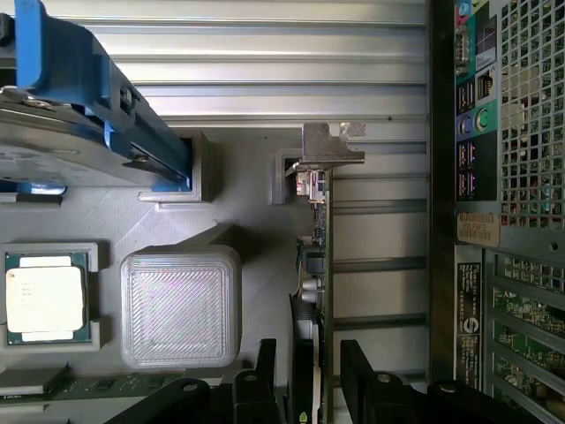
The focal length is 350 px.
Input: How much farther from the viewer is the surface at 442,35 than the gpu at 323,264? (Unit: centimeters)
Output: 6.1 centimetres
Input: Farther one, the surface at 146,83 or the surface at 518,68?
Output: the surface at 146,83
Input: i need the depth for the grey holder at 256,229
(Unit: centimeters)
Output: 22.7 centimetres
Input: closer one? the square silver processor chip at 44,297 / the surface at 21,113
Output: the surface at 21,113
